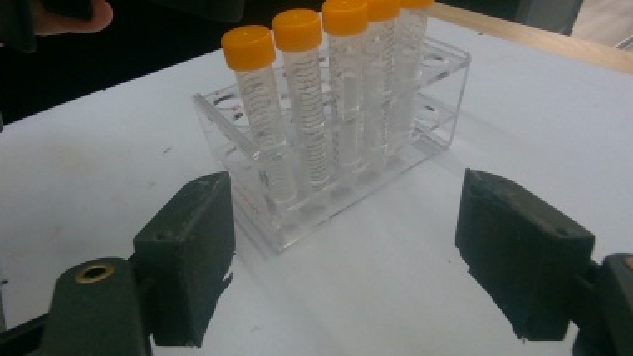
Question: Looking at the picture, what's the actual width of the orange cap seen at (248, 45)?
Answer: 0.019 m

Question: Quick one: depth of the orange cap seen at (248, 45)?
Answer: 0.140 m

